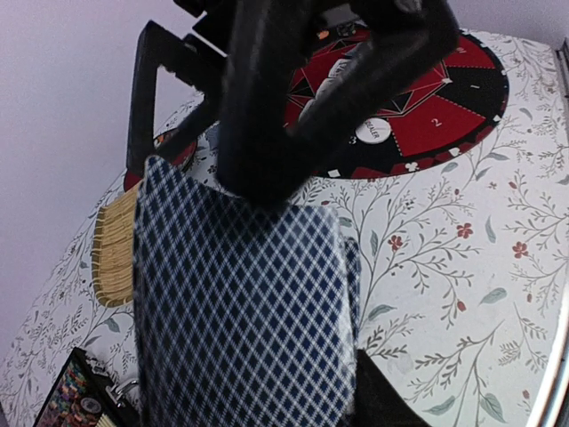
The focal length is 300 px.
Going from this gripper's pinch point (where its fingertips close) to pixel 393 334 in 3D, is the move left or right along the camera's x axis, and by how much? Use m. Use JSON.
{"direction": "right", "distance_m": 0.097}

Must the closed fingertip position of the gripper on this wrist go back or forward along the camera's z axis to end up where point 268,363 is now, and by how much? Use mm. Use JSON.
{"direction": "back", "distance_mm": 28}

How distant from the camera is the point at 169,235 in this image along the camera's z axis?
2.47 inches

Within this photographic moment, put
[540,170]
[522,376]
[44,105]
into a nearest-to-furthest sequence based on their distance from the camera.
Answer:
1. [522,376]
2. [540,170]
3. [44,105]

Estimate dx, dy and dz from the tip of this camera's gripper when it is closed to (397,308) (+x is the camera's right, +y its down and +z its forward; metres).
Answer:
(0.104, 0.037, 0.156)

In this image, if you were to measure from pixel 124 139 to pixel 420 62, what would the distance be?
0.59m

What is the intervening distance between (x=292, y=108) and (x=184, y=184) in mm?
428

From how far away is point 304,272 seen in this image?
75 millimetres

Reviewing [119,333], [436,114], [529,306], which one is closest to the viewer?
[529,306]

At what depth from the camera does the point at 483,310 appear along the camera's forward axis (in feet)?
0.71

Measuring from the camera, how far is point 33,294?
0.43 m

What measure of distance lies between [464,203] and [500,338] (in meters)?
0.14

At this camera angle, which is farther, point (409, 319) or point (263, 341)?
point (409, 319)

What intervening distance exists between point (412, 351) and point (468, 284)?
8.0 centimetres

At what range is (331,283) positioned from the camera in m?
0.08

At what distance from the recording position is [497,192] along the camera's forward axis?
0.890 feet

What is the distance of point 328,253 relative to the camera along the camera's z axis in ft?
0.26

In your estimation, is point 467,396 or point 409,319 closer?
point 467,396

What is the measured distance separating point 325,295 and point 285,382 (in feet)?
0.08

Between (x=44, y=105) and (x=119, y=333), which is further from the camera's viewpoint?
(x=44, y=105)

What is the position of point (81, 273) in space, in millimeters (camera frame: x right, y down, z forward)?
(-337, 107, 424)

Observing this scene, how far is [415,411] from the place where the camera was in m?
0.19

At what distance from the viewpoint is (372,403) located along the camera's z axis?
61mm

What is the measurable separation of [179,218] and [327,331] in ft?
0.15

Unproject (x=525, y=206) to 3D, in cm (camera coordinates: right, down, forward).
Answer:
(25.8, -0.3, 25.0)

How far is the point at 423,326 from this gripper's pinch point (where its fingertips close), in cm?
19.2

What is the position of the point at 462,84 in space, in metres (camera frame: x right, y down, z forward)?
(0.270, -0.187, 0.373)
